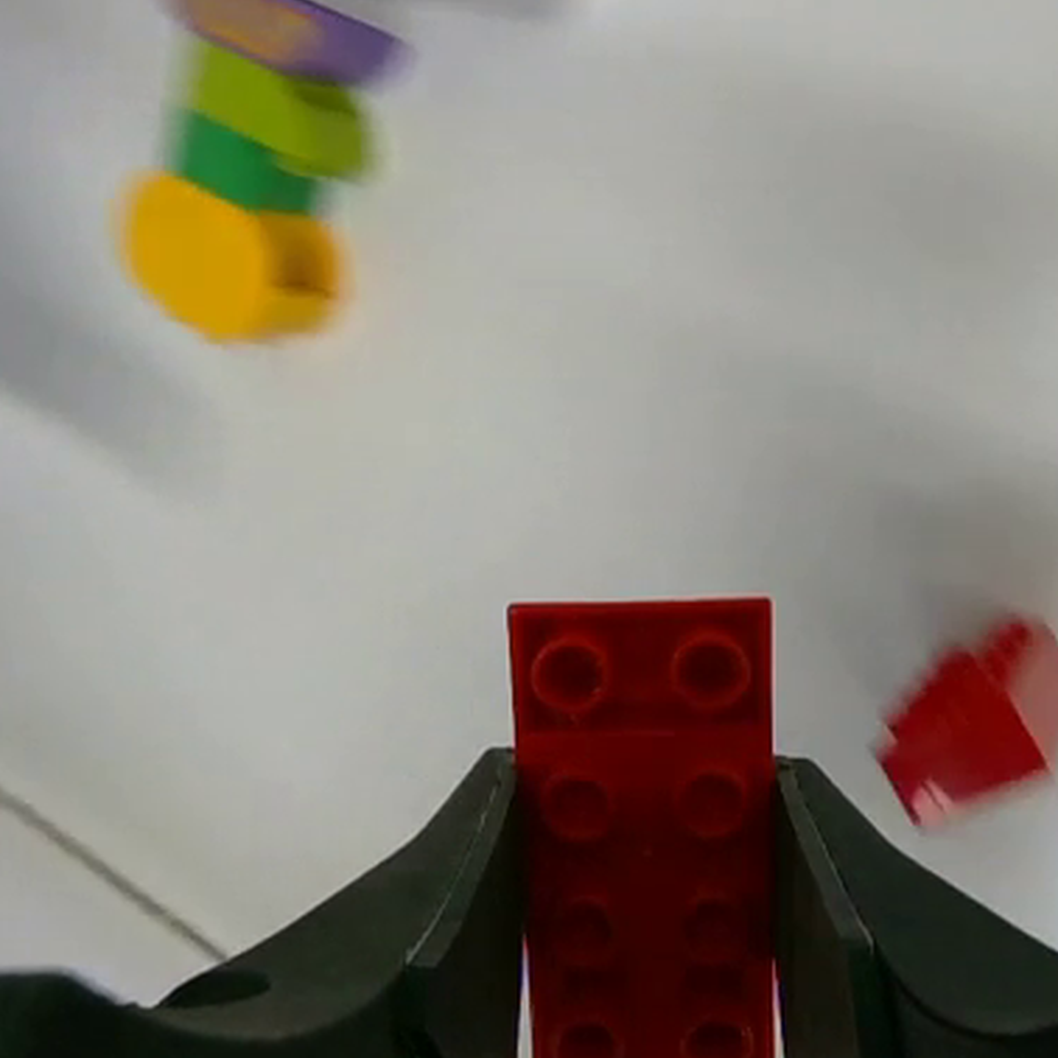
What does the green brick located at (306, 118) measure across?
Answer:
About 0.019 metres, judging by the image.
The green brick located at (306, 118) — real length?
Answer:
It's about 0.051 metres long.
